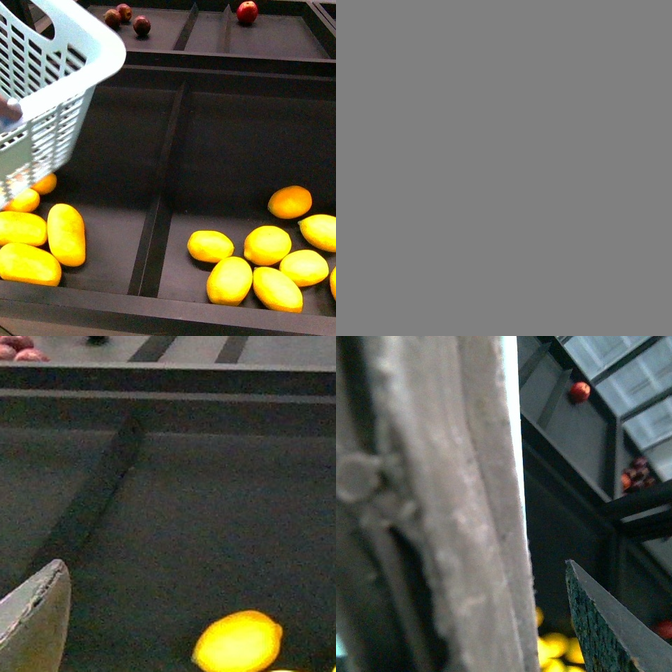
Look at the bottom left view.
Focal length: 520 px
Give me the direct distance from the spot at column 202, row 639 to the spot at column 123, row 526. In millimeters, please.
257 millimeters
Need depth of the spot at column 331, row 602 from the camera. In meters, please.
0.596 meters
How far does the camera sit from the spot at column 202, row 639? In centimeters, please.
53.4 centimeters
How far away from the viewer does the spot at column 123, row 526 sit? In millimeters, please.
747 millimeters
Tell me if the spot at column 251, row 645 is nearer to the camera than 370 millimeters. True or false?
False
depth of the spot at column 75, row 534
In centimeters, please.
72.8 centimeters
